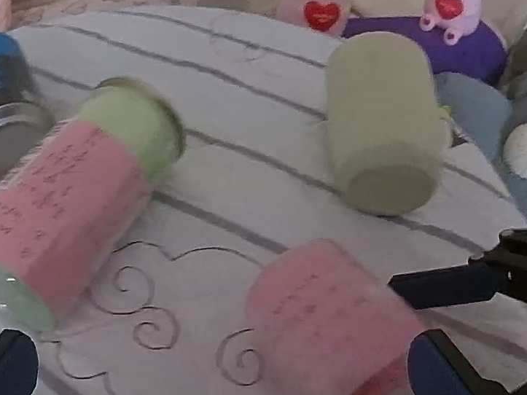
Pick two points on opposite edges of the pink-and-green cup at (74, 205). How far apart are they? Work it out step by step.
Real size ≈ 6.1 cm
Edge pixels: (19, 165), (120, 239)
Size in the image = √((120 - 19)² + (239 - 165)²) = 125 px
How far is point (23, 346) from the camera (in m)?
0.101
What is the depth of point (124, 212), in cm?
22.0
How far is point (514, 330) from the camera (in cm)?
21.3
